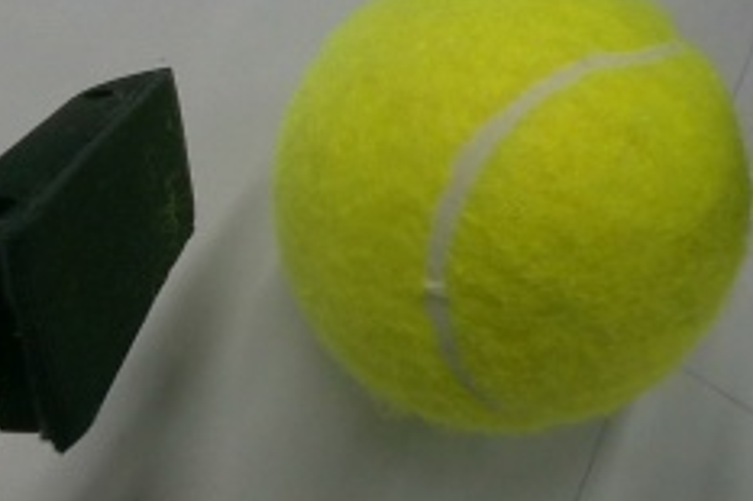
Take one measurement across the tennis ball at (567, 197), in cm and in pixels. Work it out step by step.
Actual size ≈ 5.8 cm
Edges: (276, 197), (748, 197)
Size in the image = 748 − 276 = 472 px
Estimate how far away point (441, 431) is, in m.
0.119
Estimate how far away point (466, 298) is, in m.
0.075
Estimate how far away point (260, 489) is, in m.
0.109
